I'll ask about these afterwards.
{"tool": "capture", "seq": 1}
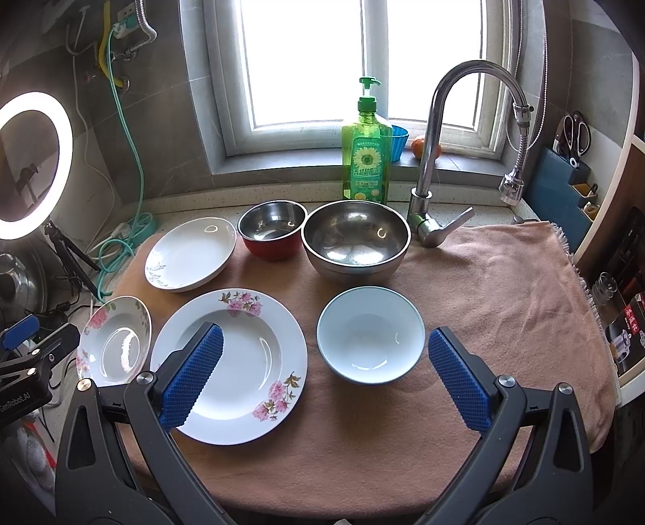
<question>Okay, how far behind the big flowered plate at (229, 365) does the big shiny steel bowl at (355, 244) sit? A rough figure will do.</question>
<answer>Approx. 10 cm.</answer>
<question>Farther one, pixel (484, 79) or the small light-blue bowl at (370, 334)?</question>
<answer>Pixel (484, 79).</answer>
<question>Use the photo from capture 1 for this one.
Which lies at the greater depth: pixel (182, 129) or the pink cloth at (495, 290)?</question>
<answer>Pixel (182, 129).</answer>
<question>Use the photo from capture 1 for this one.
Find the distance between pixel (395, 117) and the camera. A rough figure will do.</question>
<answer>Approx. 56 cm.</answer>
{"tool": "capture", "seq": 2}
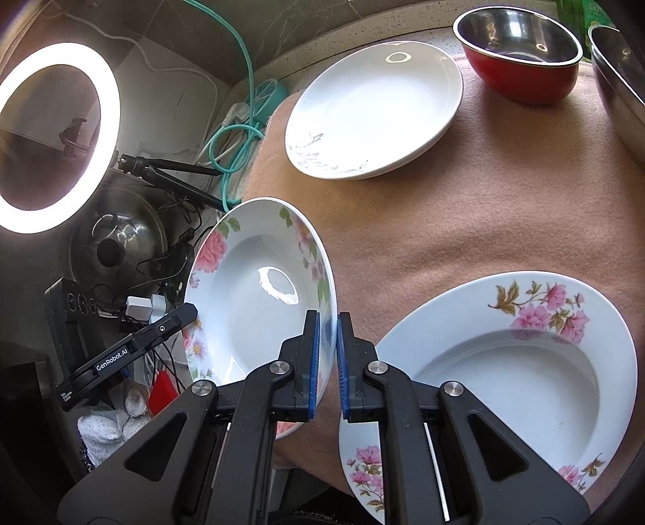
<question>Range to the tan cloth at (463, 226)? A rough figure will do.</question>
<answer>Approx. 14 cm.</answer>
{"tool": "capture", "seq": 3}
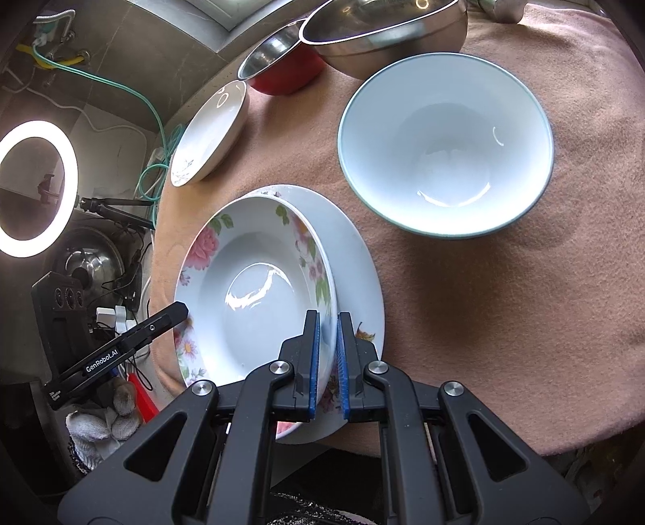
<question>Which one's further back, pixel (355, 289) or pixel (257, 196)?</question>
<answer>Pixel (257, 196).</answer>
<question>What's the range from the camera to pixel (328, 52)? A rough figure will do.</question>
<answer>Approx. 13 cm.</answer>
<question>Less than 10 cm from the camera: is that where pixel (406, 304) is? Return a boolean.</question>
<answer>False</answer>
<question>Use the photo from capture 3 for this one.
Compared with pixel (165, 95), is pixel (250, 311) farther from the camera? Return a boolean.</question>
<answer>False</answer>
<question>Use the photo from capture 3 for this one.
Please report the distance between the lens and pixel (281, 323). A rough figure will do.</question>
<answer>Approx. 17 cm.</answer>
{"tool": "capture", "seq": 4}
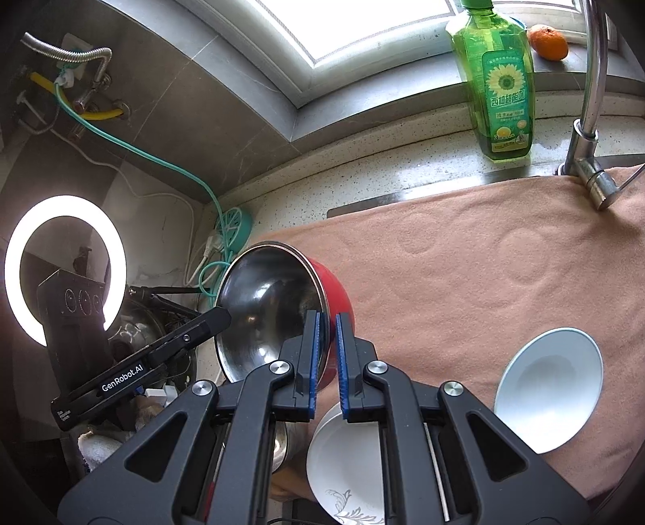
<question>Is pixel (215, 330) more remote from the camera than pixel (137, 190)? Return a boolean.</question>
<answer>False</answer>
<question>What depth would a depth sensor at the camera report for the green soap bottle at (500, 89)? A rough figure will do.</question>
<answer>Approx. 17 cm.</answer>
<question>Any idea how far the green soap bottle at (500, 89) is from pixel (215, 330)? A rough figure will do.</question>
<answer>Approx. 35 cm.</answer>
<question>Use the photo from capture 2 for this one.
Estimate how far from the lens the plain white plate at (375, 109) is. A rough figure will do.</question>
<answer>Approx. 21 cm.</answer>
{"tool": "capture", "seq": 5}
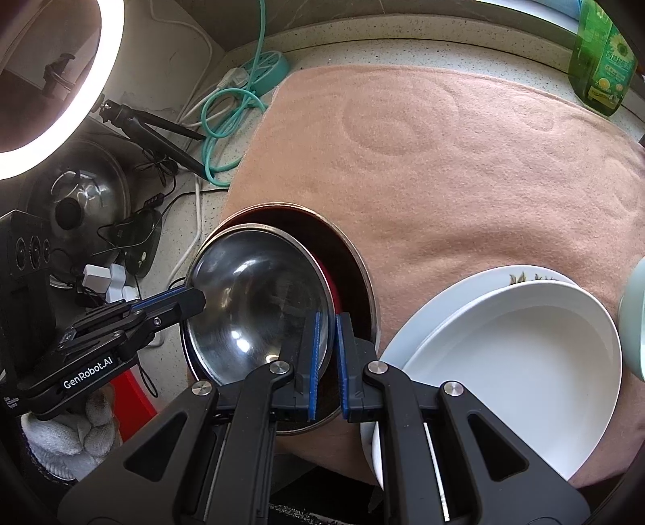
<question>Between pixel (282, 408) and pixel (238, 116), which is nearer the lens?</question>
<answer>Pixel (282, 408).</answer>
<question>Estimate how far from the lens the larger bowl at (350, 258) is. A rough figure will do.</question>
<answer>Approx. 12 cm.</answer>
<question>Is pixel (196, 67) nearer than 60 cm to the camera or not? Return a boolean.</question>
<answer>True</answer>
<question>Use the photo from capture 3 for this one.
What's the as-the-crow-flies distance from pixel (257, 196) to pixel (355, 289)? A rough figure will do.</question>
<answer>Approx. 9 cm.</answer>
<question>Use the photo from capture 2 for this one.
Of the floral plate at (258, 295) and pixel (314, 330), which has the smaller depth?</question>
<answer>Pixel (314, 330).</answer>
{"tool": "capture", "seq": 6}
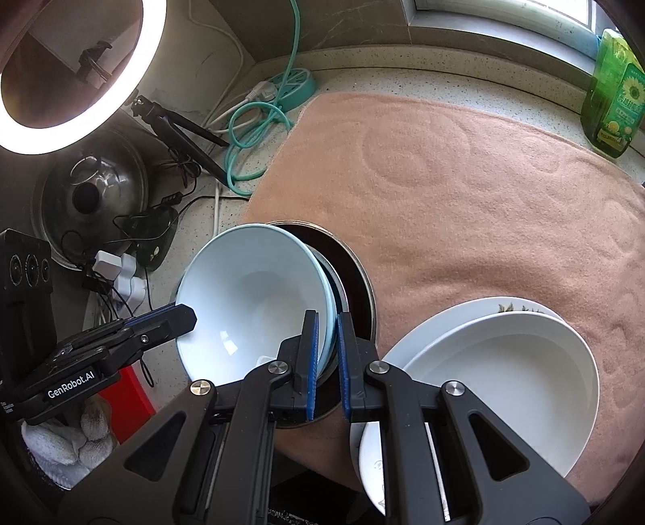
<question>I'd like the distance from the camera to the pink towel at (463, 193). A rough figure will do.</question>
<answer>Approx. 20 cm.</answer>
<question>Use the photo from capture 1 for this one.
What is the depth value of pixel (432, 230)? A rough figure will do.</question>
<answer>Approx. 36 cm.</answer>
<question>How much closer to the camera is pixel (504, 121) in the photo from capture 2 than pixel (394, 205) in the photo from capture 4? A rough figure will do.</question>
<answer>18 cm.</answer>
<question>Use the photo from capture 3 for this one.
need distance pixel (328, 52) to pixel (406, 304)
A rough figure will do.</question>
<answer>Approx. 18 cm.</answer>
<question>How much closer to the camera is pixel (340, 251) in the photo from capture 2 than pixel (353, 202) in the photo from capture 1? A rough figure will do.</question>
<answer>17 cm.</answer>
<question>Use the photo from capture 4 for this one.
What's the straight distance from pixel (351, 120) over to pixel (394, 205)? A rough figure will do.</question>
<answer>Approx. 16 cm.</answer>
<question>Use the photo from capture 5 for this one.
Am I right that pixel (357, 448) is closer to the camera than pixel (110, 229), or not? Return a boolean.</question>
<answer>True</answer>
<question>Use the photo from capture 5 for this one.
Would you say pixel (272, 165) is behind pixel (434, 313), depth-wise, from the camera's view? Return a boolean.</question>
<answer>True</answer>
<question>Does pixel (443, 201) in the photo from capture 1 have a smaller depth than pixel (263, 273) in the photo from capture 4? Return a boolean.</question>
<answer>False</answer>
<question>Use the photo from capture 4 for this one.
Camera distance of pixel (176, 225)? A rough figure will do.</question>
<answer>Approx. 55 cm.</answer>
